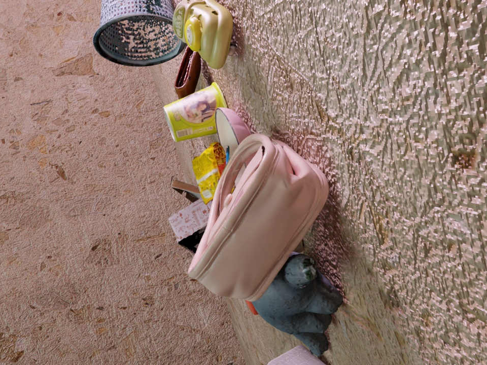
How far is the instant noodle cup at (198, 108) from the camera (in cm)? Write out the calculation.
Edges: (169, 130), (226, 103)
Real span ≈ 13.4 cm
Span in the image = √((226 − 169)² + (130 − 103)²) = 63 px
Focal length ≈ 470 px
Depth = focal length × real span / span in the image = 470 × 13.4 / 63 = 100.0 cm
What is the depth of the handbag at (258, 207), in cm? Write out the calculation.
Edges: (296, 152), (210, 291)
Real span ≈ 21.9 cm
Span in the image = √((296 − 210)² + (291 − 152)²) = 163 px
Depth = focal length × real span / span in the image = 470 × 21.9 / 163 = 63.1 cm
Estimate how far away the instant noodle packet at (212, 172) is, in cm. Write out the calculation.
Edges: (221, 146), (201, 198)
Real span ≈ 11.6 cm
Span in the image = √((221 − 201)² + (198 − 146)²) = 56 px
Depth = focal length × real span / span in the image = 470 × 11.6 / 56 = 97.4 cm
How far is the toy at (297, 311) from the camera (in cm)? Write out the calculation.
Edges: (262, 295), (328, 348)
Real span ≈ 12.4 cm
Span in the image = √((328 − 262)² + (348 − 295)²) = 85 px
Depth = focal length × real span / span in the image = 470 × 12.4 / 85 = 68.6 cm
